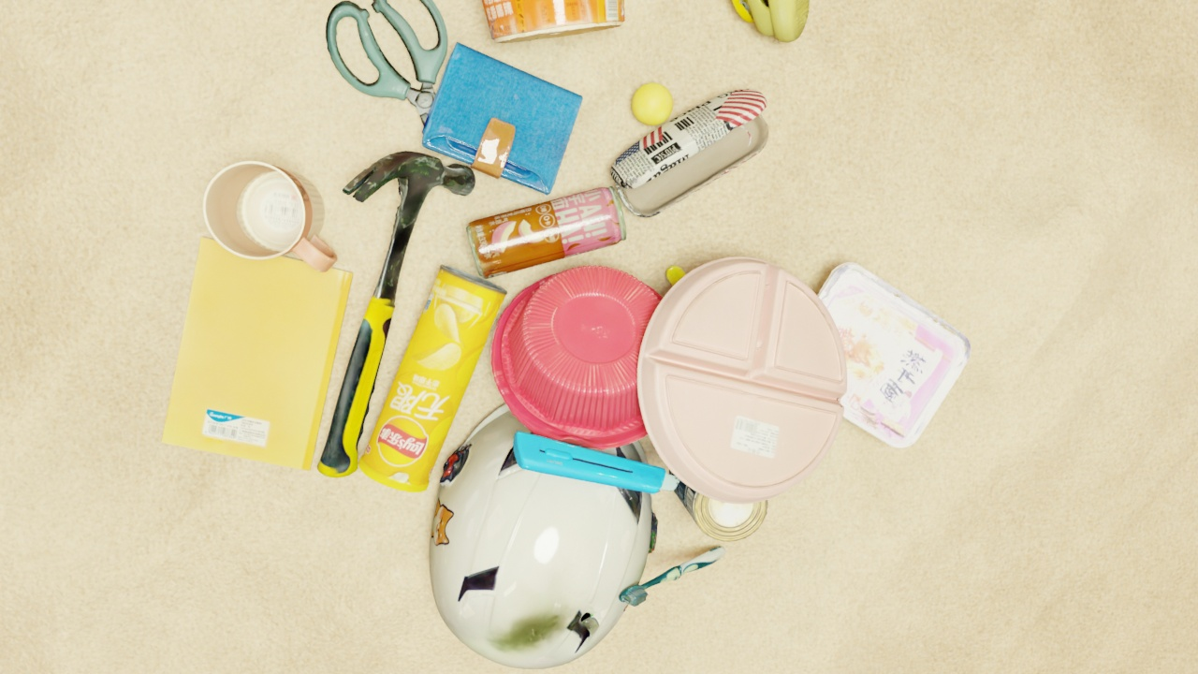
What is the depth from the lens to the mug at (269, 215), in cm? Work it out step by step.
Edges: (202, 214), (322, 214)
Actual span parallel to the image plane ≈ 10.8 cm
Apparent span = 322 - 202 = 120 px
Focal length ≈ 860 px
Distance from the camera = focal length · actual span / apparent span = 860 · 10.8 / 120 = 77.4 cm
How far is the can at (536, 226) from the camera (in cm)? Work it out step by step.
Edges: (471, 251), (621, 211)
Actual span parallel to the image plane ≈ 15.0 cm
Apparent span = √((621 - 471)² + (251 - 211)²) = 155 px
Distance from the camera = focal length · actual span / apparent span = 860 · 15.0 / 155 = 83.2 cm
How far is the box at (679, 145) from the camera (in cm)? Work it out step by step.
Edges: (617, 192), (766, 102)
Actual span parallel to the image plane ≈ 16.6 cm
Apparent span = √((766 - 617)² + (192 - 102)²) = 174 px
Distance from the camera = focal length · actual span / apparent span = 860 · 16.6 / 174 = 82.0 cm
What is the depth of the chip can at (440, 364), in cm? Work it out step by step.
Edges: (473, 276), (387, 486)
Actual span parallel to the image plane ≈ 21.9 cm
Apparent span = √((473 - 387)² + (486 - 276)²) = 227 px
Distance from the camera = focal length · actual span / apparent span = 860 · 21.9 / 227 = 83.0 cm
